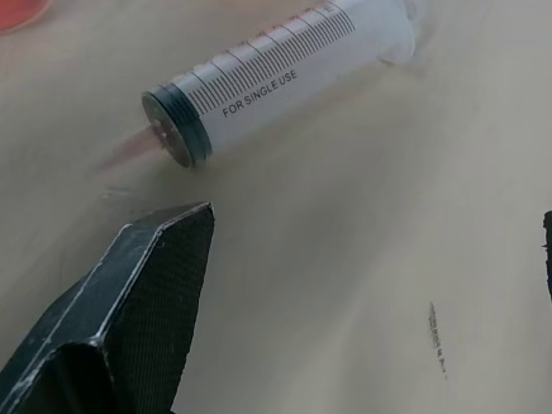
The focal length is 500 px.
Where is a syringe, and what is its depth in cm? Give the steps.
Pixel: (279, 62)
Opposite edges: (266, 32), (303, 103)
Span in pixels = √((303 − 266)² + (103 − 32)²) = 80 px
Real span ≈ 3.5 cm
Depth = focal length × real span ÷ span in pixels = 500 × 3.5 ÷ 80 = 21.9 cm
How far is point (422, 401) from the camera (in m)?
0.16
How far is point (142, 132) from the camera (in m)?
0.22
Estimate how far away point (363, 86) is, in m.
0.24
